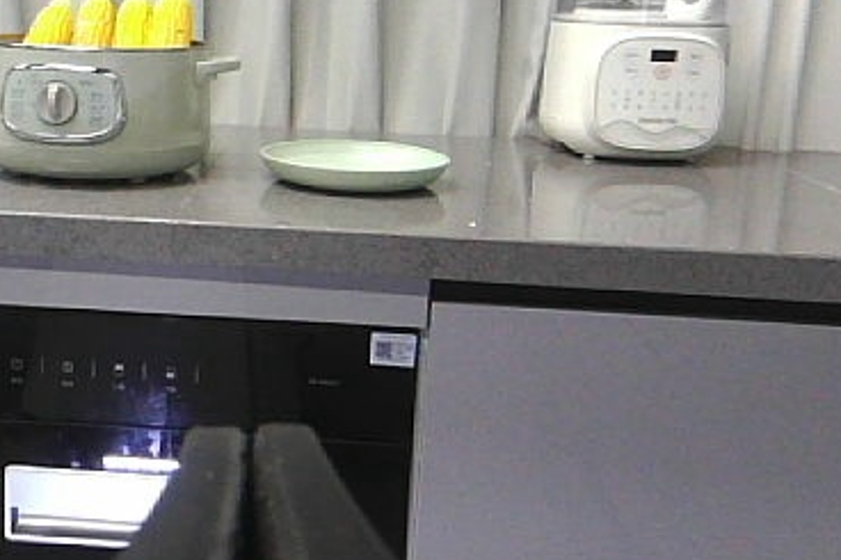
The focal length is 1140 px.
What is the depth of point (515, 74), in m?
1.597
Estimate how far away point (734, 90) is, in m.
1.526
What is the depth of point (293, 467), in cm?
10.9
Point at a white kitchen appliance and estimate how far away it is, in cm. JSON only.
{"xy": [636, 33], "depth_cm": 135.1}
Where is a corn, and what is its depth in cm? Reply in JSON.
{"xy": [53, 28], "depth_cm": 124.4}
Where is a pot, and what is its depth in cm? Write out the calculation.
Location: (58, 113)
Opposite edges: (88, 176), (95, 49)
Apparent span = √((95 − 88)² + (176 − 49)²) = 127 px
Actual span ≈ 12.7 cm
Depth = focal length × actual span / apparent span = 1140 × 12.7 / 127 = 114.0 cm
